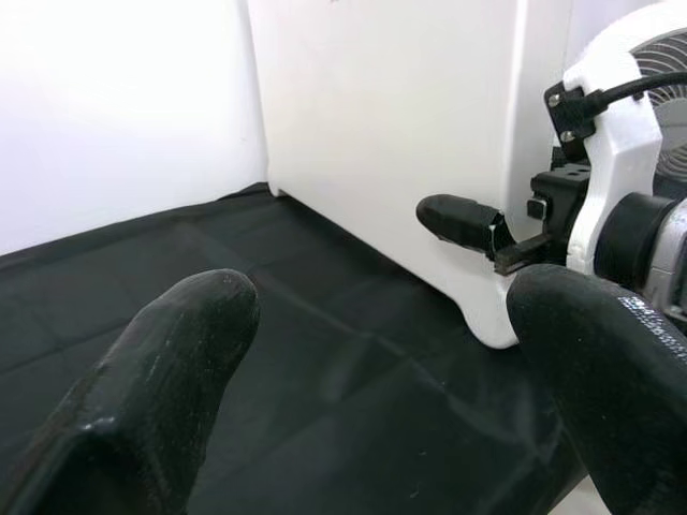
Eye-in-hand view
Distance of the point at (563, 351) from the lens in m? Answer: Roughly 0.081 meters
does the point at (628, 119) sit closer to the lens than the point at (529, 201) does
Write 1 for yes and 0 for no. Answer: 1
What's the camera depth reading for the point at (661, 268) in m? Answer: Roughly 0.183 meters
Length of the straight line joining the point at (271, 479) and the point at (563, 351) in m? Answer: Roughly 0.184 meters
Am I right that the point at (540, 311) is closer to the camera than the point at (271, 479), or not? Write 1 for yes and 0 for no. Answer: 1
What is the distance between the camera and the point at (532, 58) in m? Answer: Roughly 0.224 meters
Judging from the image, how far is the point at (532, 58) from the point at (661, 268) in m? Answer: Roughly 0.121 meters
